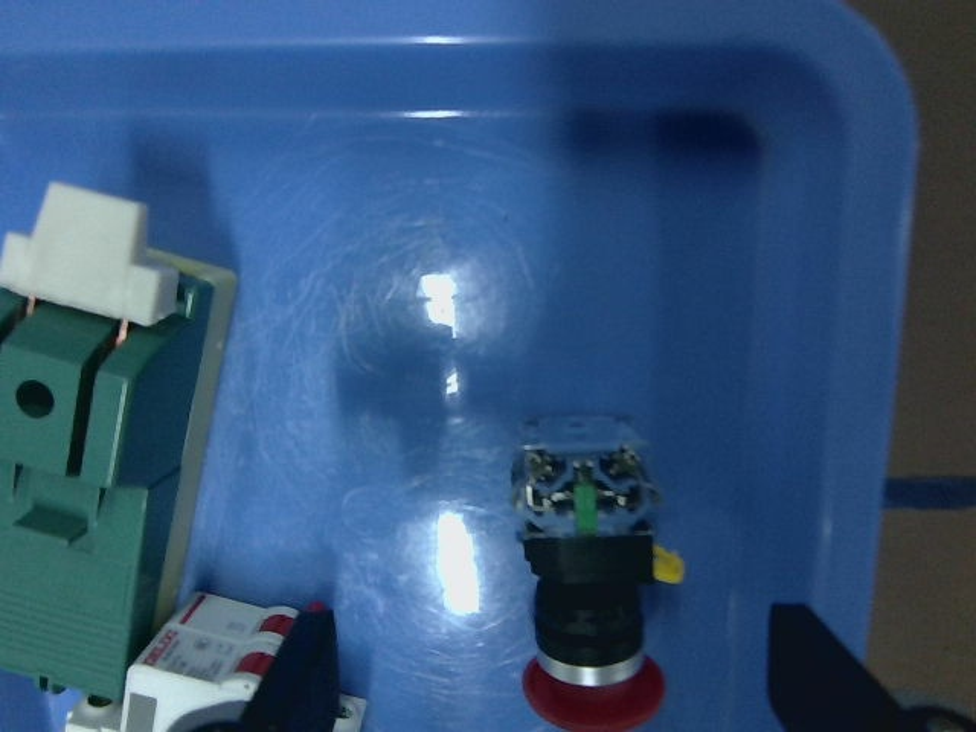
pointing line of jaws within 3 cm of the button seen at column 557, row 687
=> Yes.
